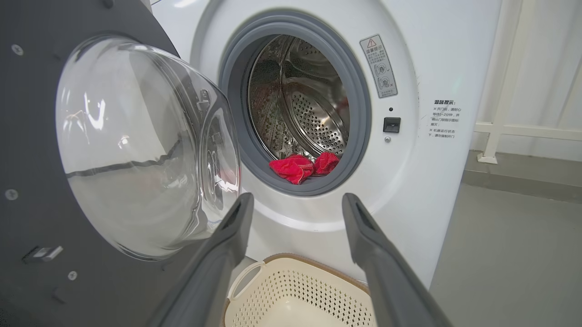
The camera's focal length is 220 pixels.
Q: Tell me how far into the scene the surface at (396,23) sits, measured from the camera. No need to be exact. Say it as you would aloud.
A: twenty-five centimetres
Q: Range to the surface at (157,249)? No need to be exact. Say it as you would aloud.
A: twenty-six centimetres
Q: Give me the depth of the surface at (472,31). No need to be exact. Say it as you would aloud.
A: twenty-two centimetres
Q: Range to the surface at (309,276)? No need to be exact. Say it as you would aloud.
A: fifty-one centimetres
